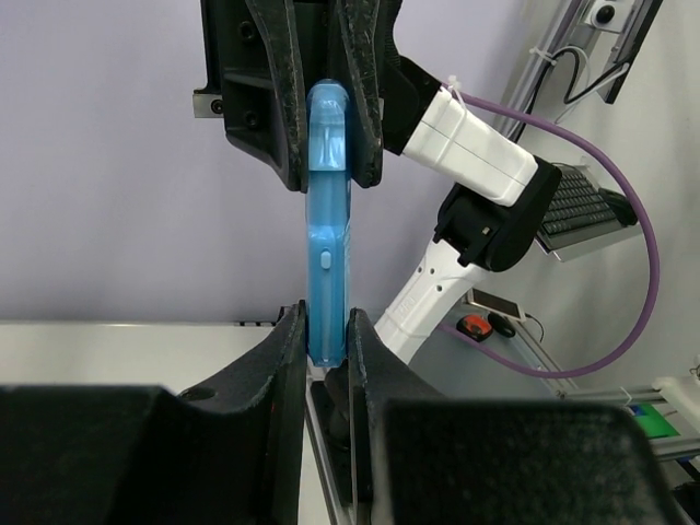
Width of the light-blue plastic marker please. 1.1 cm
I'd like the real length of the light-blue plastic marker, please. 8.2 cm
